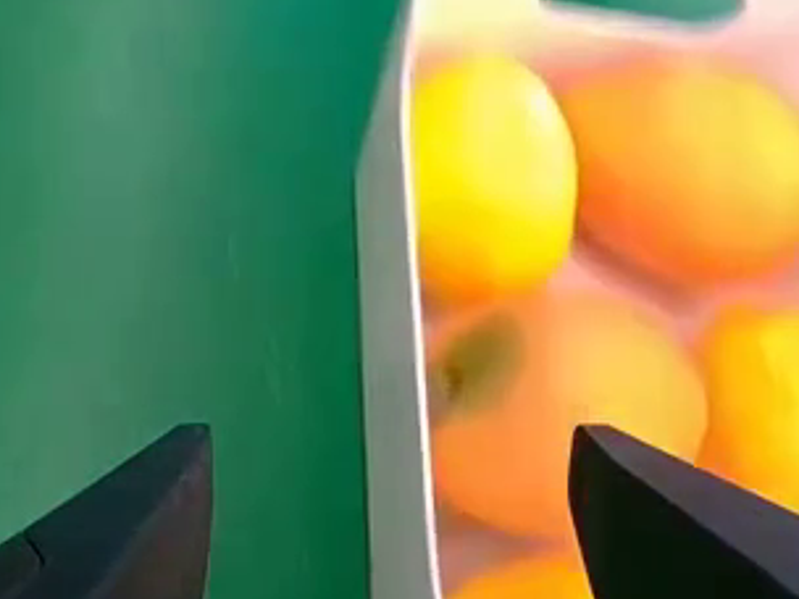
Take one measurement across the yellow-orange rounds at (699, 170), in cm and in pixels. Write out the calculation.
Physical size ~ 5.7 cm
Edges: (680, 66), (719, 278)
Size in the image = sqrt((719 - 680)**2 + (278 - 66)**2) = 216 px
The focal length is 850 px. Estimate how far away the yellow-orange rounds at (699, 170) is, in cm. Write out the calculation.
Distance = focal length * physical size / size in the image = 850 * 5.7 / 216 = 22.4 cm
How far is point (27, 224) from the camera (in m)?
0.221
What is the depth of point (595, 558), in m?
0.104
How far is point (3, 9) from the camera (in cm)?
24.3
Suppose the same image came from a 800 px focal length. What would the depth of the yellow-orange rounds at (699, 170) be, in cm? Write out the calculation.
Distance = focal length * physical size / size in the image = 800 * 5.7 / 216 = 21.1 cm
